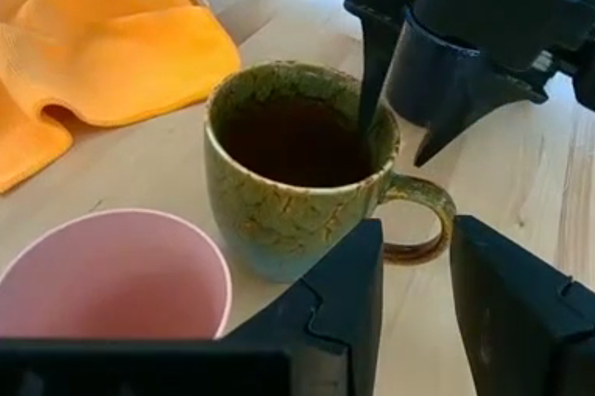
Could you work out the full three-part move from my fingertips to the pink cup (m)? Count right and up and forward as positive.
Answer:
-0.117, -0.072, 0.095
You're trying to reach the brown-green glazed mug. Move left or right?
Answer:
left
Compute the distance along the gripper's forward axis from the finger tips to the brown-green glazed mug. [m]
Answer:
0.113
